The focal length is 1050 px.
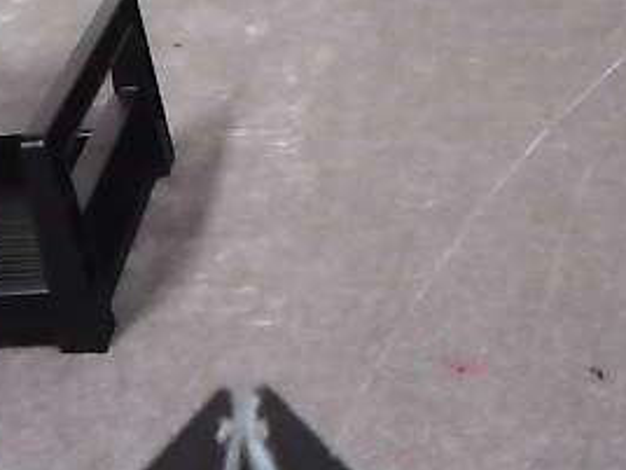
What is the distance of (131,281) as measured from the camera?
1.188 ft

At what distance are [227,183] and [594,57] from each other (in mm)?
164

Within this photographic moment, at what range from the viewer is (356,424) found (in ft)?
0.963

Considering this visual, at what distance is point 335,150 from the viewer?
16.28 inches

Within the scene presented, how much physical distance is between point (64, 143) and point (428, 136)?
16.0 centimetres

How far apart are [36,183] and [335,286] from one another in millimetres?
103

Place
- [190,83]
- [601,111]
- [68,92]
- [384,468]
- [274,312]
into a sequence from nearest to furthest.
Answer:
[384,468]
[68,92]
[274,312]
[601,111]
[190,83]

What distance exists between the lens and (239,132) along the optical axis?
0.437m

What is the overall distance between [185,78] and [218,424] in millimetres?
384

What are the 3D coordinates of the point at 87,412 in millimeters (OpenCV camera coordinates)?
(-67, 53, 311)

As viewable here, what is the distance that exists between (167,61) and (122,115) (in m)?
0.130

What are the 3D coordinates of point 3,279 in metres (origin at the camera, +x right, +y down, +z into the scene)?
(-0.108, 0.016, 0.362)

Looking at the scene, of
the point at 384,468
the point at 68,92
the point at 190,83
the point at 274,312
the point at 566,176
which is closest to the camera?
the point at 384,468

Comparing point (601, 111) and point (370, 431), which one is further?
point (601, 111)

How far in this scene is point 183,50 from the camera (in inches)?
20.08

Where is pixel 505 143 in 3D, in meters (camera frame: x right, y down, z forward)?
(0.072, -0.034, 0.401)

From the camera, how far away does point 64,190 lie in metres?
0.304

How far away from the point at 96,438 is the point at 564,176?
18.7 cm

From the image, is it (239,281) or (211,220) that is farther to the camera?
(211,220)

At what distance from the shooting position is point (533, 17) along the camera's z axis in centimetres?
48.5

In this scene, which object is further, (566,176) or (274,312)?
(566,176)

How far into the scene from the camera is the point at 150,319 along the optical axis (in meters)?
0.343

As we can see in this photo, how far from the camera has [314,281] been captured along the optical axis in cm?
34.8
